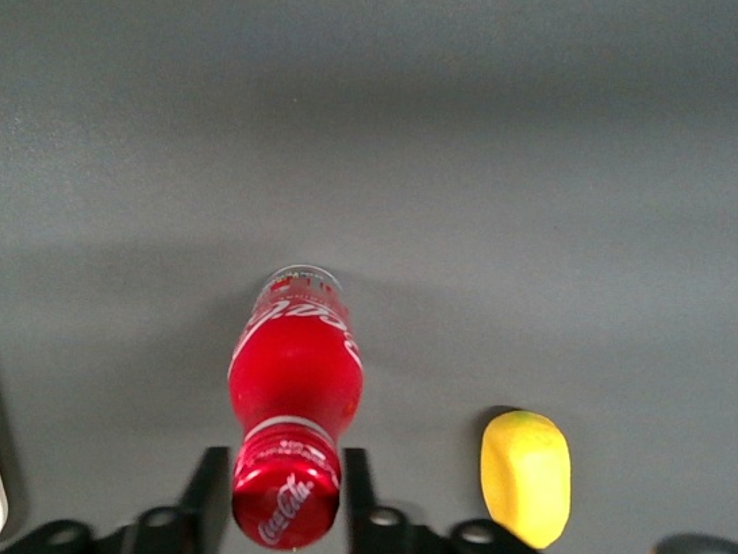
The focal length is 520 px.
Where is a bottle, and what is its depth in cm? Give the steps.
Position in the image: (295, 377)
Edges: (233, 407), (356, 407)
Span in pixels = 356 - 233 = 123 px
Actual span ~ 4.2 cm
Distance from the camera = focal length * actual span / span in pixels = 520 * 4.2 / 123 = 17.8 cm
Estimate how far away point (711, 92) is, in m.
0.274
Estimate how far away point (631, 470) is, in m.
0.328
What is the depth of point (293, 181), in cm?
28.5
